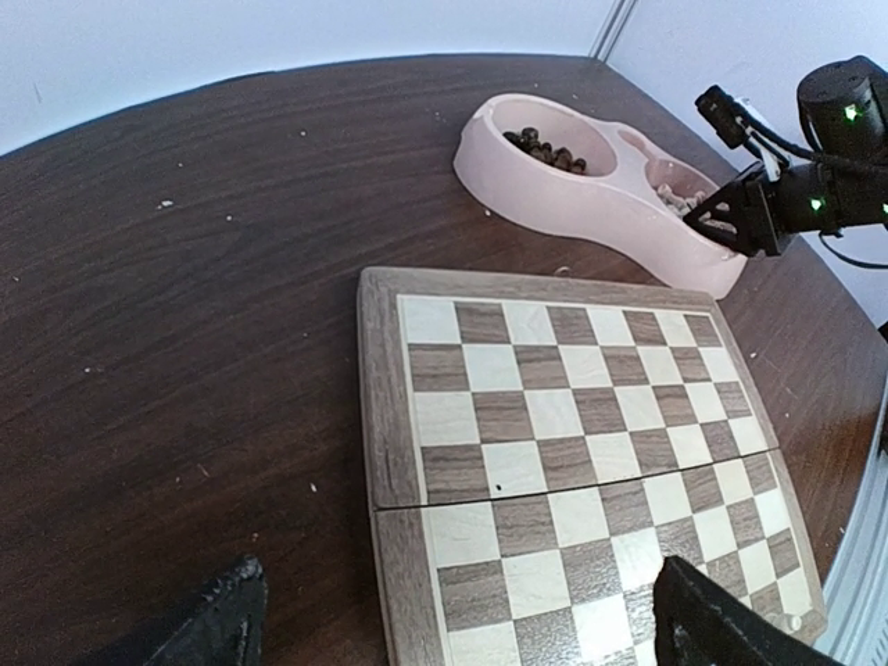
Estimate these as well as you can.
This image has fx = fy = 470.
Q: Does the end effector have to travel left to line up with the board at pixel [569, 433]? Write 1 for yes and 0 for no.
A: 0
Q: How far forward must the end effector still travel before its fingertips draw even with the board at pixel [569, 433]?
A: 5.6 in
